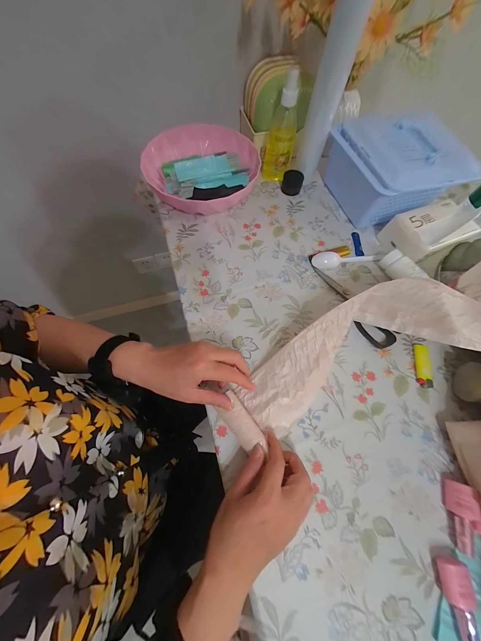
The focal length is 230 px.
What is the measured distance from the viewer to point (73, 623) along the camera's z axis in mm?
185

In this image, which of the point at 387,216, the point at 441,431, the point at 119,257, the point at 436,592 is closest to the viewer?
the point at 436,592

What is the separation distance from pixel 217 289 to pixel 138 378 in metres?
0.195

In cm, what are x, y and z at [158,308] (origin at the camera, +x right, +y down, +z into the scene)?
(-43.0, -6.7, 117.7)

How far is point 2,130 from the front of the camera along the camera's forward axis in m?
0.430

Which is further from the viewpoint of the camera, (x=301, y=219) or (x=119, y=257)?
(x=119, y=257)

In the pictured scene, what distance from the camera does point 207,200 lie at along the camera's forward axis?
1.335ft

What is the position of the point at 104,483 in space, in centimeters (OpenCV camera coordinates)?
(-16.1, 19.1, 27.2)

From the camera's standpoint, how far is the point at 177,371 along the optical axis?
277mm

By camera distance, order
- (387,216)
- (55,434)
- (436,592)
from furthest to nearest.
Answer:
(387,216) → (436,592) → (55,434)

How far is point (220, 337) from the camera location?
370 mm

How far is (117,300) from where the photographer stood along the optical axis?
3.538 feet

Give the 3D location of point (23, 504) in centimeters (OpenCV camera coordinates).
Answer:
(-17.5, 14.8, 18.6)

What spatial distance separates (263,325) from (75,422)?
27.5cm

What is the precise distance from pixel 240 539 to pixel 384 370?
0.295 metres

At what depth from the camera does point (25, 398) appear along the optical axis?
0.687 ft

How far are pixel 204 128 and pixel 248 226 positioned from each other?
24.5 centimetres

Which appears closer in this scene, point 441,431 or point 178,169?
point 441,431

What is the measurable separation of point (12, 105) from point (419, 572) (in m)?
0.915

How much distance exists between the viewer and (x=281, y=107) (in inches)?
15.90

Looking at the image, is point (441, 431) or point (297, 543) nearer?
point (297, 543)

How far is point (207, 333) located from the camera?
373mm

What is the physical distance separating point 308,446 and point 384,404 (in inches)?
5.15
